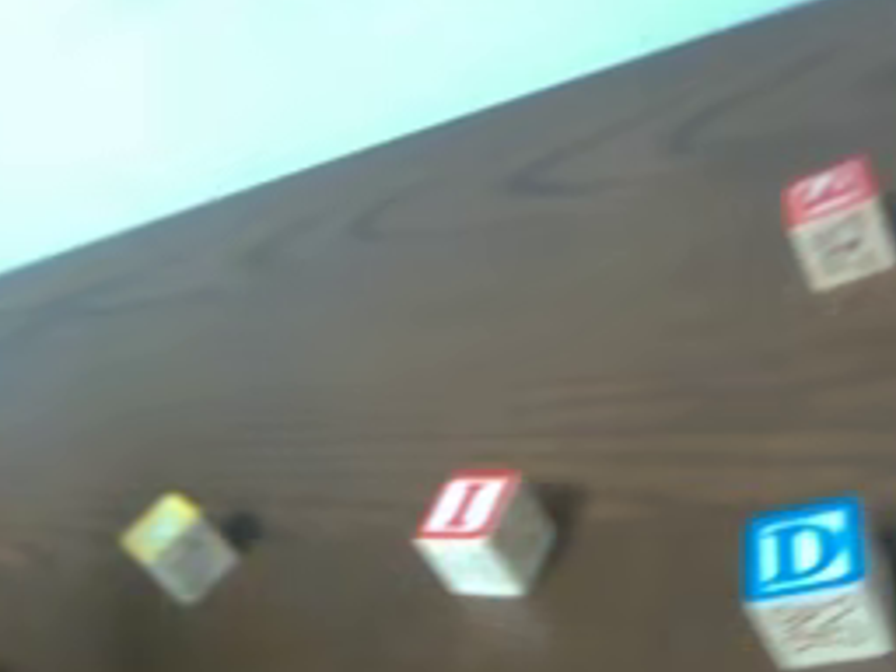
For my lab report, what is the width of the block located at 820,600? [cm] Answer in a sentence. The estimated width of the block located at 820,600 is 3.5 cm.
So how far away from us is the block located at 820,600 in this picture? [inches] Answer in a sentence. The distance from the camera to the block located at 820,600 is 11.1 in.
